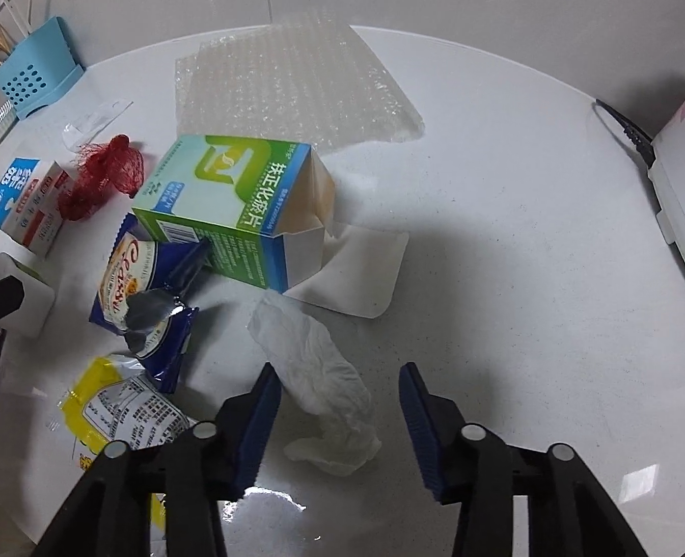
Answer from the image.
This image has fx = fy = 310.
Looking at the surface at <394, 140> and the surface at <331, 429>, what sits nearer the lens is the surface at <331, 429>.
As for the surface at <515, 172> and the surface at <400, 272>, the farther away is the surface at <515, 172>.
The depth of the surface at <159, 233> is 12.8 centimetres.
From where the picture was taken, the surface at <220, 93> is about 21.3 centimetres away.
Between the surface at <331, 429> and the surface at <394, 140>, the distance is 17.3 centimetres.
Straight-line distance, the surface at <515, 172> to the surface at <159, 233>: 22.0 centimetres.
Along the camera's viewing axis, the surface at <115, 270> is 11.6 centimetres out.
